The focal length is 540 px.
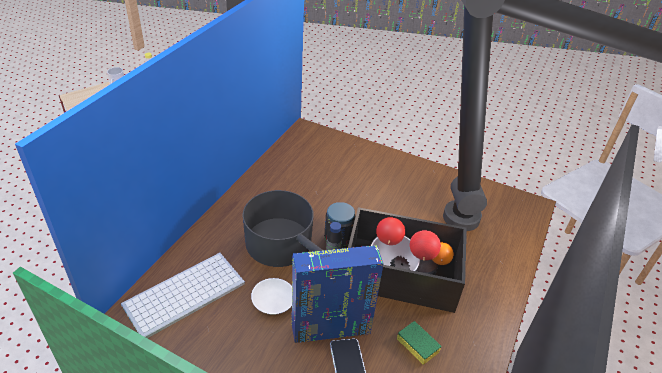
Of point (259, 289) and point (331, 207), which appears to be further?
point (331, 207)

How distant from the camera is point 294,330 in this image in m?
1.323

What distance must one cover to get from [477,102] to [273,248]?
2.138ft

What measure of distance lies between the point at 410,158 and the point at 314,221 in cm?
47.0

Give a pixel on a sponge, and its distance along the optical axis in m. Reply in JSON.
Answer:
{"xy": [419, 342], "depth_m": 1.342}

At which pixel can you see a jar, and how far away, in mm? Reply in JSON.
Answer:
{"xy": [341, 217], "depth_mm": 1535}

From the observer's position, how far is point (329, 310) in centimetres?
128.4

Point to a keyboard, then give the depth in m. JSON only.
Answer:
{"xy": [181, 295], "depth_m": 1.409}

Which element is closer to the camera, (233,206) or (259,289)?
(259,289)

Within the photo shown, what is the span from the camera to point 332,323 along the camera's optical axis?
132.1 centimetres

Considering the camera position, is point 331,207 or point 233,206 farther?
point 233,206

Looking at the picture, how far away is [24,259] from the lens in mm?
2494

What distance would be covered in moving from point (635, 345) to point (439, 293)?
143.6cm

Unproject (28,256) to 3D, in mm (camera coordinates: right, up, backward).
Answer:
(-1452, -338, -2510)

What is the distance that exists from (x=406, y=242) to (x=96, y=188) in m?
0.827

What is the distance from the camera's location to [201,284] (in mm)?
1440

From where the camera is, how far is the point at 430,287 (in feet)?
4.614

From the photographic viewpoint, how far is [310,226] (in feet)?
4.928

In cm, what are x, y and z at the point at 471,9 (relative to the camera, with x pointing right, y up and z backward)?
(30.8, 38.9, -121.5)

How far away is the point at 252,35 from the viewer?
157.3cm

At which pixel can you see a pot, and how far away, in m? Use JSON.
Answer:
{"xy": [278, 223], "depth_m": 1.649}
